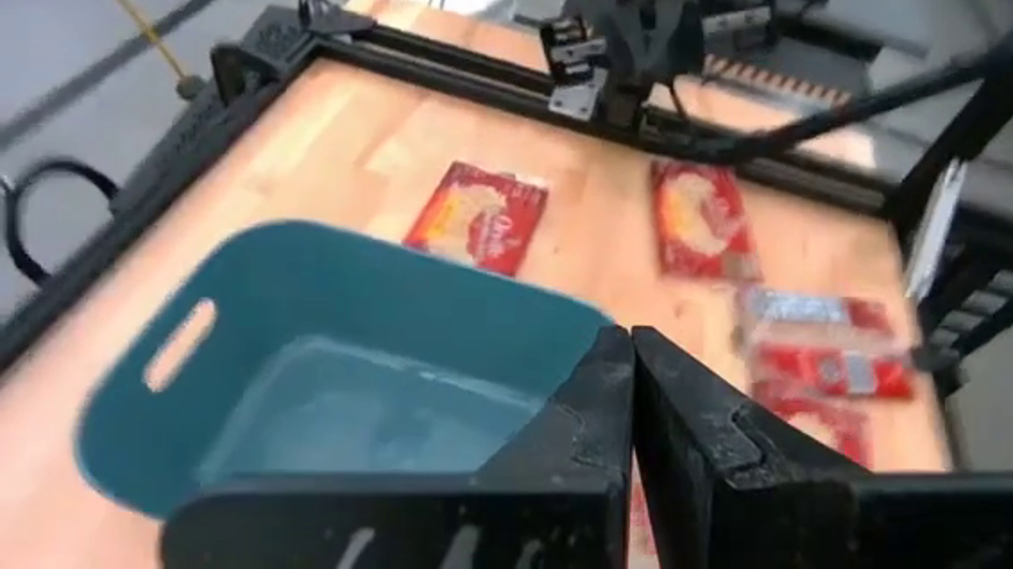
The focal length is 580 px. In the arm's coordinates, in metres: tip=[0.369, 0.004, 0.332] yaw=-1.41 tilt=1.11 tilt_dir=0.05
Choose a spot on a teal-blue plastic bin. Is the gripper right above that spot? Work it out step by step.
Teal-blue plastic bin: at (376, 364)
Where the gripper would land: below the image
Offset right in the image ≈ -0.102 m
Offset up in the image ≈ 0.186 m
Image right, in the arm's axes = (cos(yaw), sin(yaw)) = (cos(-1.41), sin(-1.41)) = (0.160, -0.987)
Image up, in the arm's axes = (-sin(yaw), cos(yaw)) = (0.987, 0.160)
Move = offset right × image right + offset up × image up = -0.102 × (0.160, -0.987) + 0.186 × (0.987, 0.160) = (0.167, 0.130) m
Target = tip + move = (0.369, 0.004) + (0.167, 0.130) = (0.536, 0.134) m
Distance to move = √(0.167² + 0.130²) = 0.212 m
Lined up (within 0.02 m)? 0.212 ≥ 0.02, so no
